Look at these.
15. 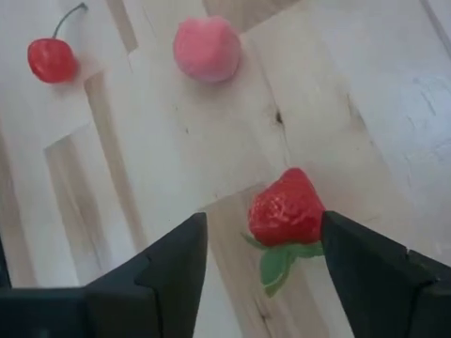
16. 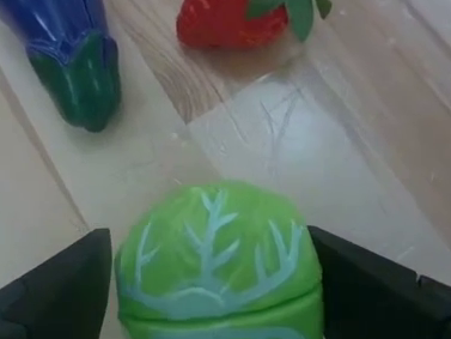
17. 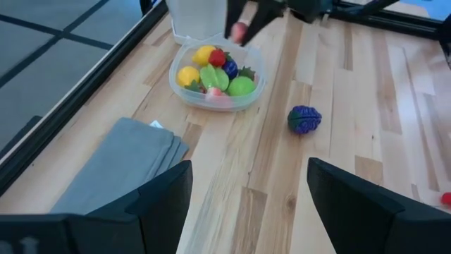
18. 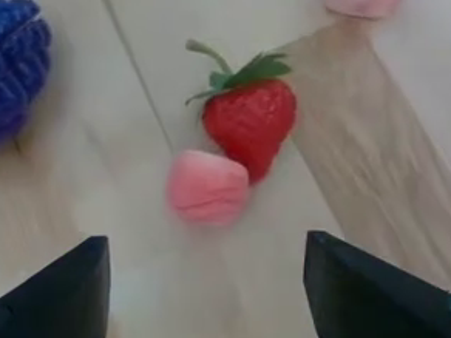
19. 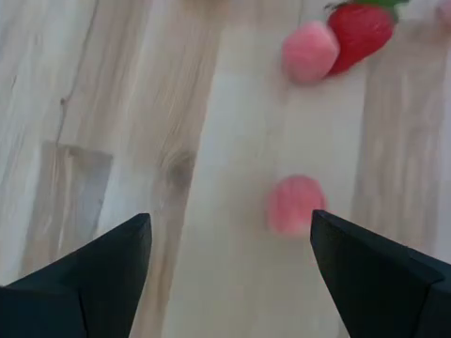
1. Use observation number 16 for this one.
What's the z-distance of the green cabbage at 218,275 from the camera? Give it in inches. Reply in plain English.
Seen from the camera, the green cabbage at 218,275 lies at a depth of 3.2 inches.
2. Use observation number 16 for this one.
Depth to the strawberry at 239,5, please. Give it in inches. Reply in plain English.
The distance from the camera to the strawberry at 239,5 is 4.2 inches.
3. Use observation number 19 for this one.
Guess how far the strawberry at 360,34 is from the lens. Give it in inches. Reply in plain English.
From where the picture was taken, the strawberry at 360,34 is about 6.3 inches away.
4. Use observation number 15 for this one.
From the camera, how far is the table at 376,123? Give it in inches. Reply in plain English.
The table at 376,123 sits 5.2 inches from the camera.
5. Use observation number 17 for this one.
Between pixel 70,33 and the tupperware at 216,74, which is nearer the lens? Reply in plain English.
Of the tupperware at 216,74 and pixel 70,33, the shallower in depth is the tupperware at 216,74.
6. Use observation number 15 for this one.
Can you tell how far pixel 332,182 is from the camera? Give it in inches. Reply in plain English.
Seen from the camera, pixel 332,182 lies at a depth of 5.4 inches.
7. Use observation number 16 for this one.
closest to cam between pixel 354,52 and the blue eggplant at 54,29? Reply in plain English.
The nearer to the camera, of pixel 354,52 and the blue eggplant at 54,29, is the blue eggplant at 54,29.
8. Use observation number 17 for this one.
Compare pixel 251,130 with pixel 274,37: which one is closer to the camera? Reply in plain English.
Between pixel 274,37 and pixel 251,130, the nearer to the camera turns out to be pixel 251,130.
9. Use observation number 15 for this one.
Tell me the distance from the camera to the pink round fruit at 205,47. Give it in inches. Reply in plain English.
The estimated depth of the pink round fruit at 205,47 from the camera is 5.3 inches.
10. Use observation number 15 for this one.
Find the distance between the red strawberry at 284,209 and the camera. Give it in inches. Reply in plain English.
The red strawberry at 284,209 lies at roughly 4.5 inches from the camera.
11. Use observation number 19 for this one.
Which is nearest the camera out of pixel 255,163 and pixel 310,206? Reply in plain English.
Of pixel 310,206 and pixel 255,163, the one nearer the lens is pixel 310,206.
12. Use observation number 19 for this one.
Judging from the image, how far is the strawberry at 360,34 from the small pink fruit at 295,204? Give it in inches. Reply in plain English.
The Euclidean distance from the strawberry at 360,34 to the small pink fruit at 295,204 measures 3.7 inches.
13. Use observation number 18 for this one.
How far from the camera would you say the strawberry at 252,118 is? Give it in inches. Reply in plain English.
Relative to the camera, the strawberry at 252,118 sits at a depth of 6.6 inches.
